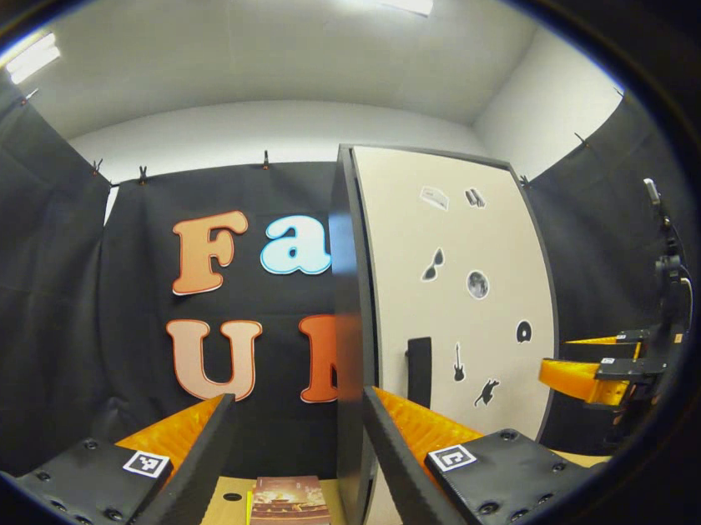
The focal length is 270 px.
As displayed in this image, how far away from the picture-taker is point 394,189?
411mm

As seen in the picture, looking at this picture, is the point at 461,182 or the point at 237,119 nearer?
the point at 461,182

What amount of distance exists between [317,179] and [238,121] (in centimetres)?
130.6

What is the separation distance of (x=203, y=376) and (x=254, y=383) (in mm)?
158

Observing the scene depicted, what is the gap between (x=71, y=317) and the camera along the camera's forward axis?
0.44 meters

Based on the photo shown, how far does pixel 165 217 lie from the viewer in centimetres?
77.3

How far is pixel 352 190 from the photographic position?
1.357 feet

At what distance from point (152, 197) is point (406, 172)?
93.9 cm

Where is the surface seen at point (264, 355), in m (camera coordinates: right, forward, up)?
(-0.229, 0.663, -0.293)

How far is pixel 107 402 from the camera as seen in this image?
44.4cm

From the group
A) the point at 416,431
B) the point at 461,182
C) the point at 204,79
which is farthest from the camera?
the point at 204,79

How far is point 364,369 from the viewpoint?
12.39 inches

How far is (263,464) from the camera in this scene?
581 millimetres

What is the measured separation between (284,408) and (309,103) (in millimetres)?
2215

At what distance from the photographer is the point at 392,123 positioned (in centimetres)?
185.8

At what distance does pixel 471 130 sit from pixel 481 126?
0.20 meters

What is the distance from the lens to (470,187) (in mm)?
438

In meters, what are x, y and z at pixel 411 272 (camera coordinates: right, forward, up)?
(0.085, 0.366, -0.015)

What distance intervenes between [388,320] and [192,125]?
7.017ft

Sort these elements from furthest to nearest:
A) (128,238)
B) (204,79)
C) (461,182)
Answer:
(204,79) > (128,238) > (461,182)

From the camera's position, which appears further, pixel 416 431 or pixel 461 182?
pixel 461 182

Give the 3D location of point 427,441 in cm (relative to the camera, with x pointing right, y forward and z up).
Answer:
(3.7, 8.2, -8.0)

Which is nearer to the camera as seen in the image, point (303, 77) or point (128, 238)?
point (128, 238)
